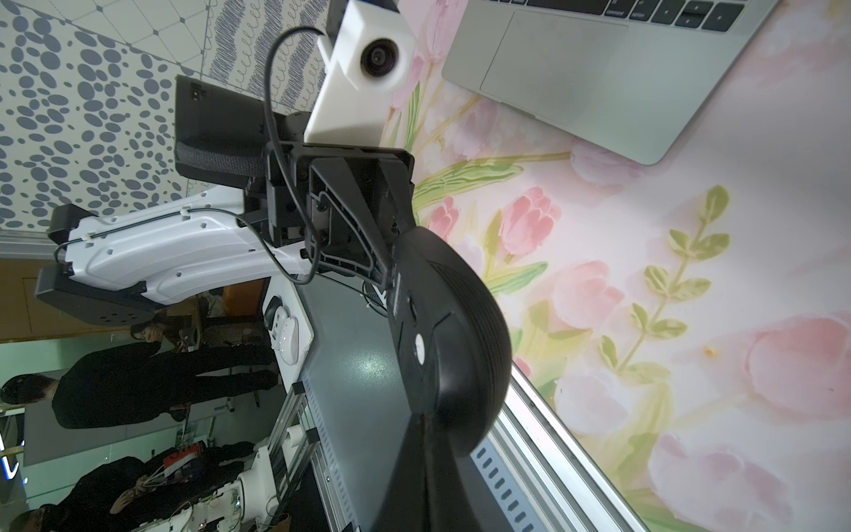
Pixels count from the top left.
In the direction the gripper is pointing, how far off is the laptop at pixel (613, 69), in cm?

Roughly 25.3 cm.

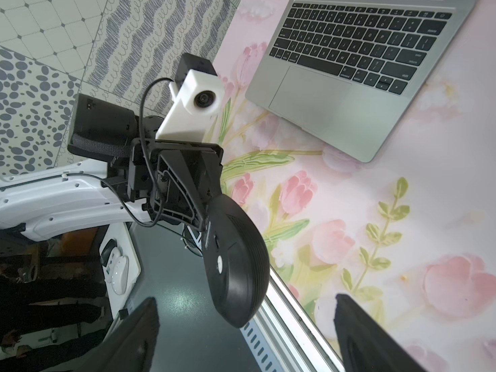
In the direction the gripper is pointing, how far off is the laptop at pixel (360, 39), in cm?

Roughly 34.1 cm.

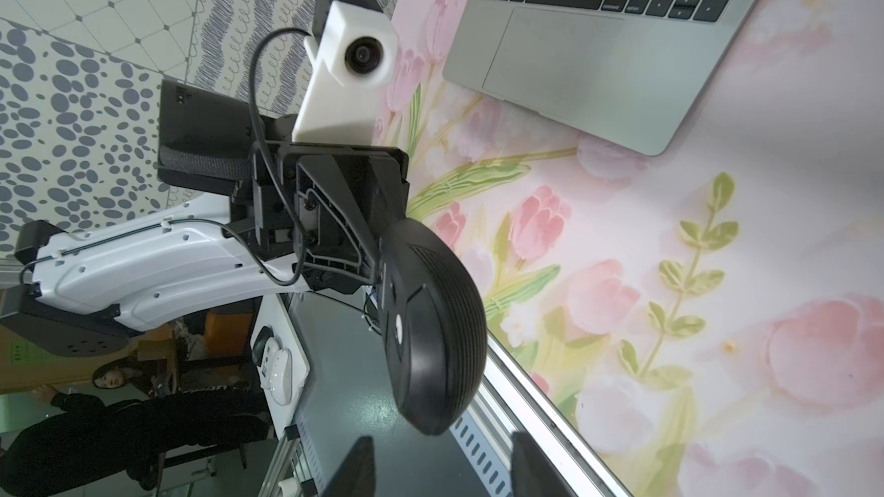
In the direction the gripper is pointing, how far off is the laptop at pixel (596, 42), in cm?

Roughly 30.4 cm.

